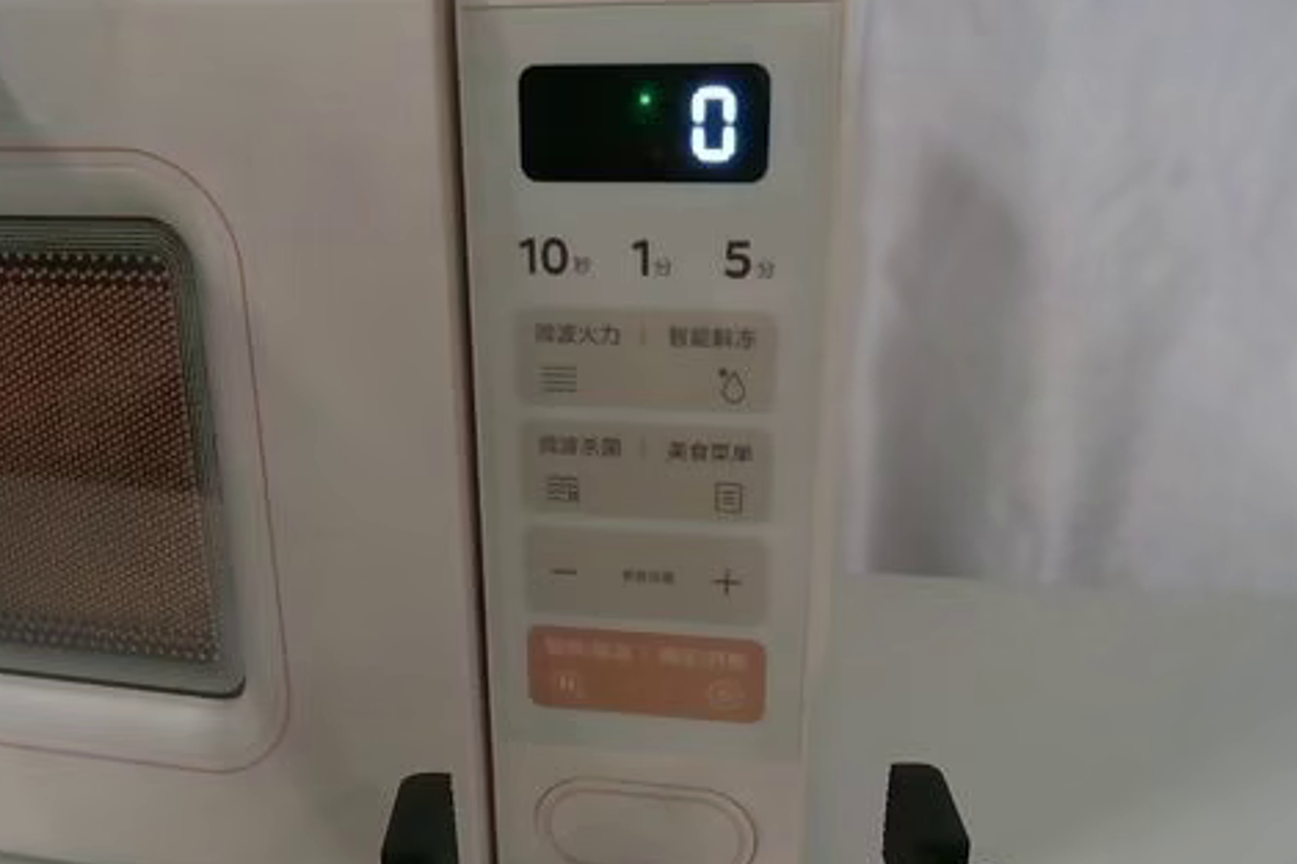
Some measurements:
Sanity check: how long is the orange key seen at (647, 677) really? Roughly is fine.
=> Approximately 6 cm.
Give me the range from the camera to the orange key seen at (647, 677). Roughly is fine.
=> 27 cm, roughly.
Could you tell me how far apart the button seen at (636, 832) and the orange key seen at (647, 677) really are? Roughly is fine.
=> Best guess: 5 cm.
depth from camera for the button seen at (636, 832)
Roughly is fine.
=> Around 28 cm.
